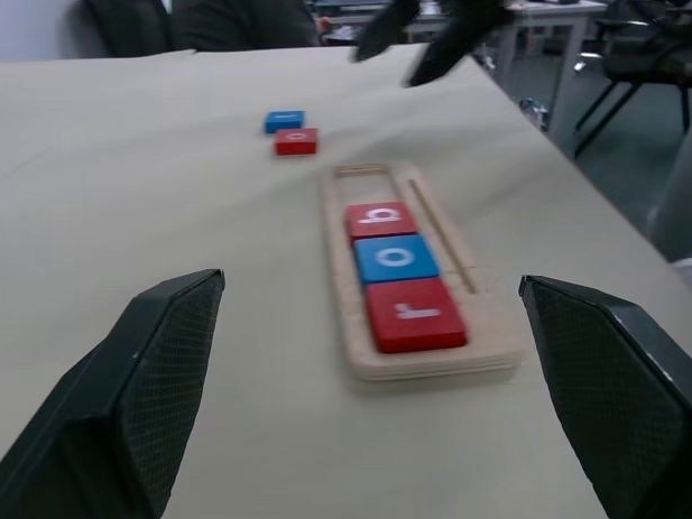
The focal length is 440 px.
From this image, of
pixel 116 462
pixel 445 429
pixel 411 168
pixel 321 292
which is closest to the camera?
pixel 116 462

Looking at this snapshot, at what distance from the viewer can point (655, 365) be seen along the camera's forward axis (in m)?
0.06

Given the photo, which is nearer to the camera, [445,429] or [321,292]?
[445,429]

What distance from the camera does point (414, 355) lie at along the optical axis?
0.495 ft

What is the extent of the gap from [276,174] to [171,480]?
0.801ft

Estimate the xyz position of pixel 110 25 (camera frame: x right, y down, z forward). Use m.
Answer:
(-0.468, -0.467, 0.863)

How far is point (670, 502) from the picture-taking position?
2.43 inches

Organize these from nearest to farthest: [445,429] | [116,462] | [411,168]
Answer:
[116,462] < [445,429] < [411,168]

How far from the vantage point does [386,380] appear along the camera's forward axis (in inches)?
5.92

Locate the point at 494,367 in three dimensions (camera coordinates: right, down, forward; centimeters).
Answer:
(5.2, 3.8, 15.5)

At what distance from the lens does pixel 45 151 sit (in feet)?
1.16

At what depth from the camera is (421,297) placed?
0.17 metres

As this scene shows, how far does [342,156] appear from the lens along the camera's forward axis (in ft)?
1.04

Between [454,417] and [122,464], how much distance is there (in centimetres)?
10.7

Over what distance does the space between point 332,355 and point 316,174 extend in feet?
0.53

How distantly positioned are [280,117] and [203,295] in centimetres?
29.7

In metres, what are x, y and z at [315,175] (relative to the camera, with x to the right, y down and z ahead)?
(-0.020, -0.055, 0.291)

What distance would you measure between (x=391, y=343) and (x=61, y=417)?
108mm

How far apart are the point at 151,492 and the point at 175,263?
0.16m

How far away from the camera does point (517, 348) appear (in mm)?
157

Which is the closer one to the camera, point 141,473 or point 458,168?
point 141,473

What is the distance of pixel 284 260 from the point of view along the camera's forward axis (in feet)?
0.68

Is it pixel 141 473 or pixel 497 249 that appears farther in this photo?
pixel 497 249
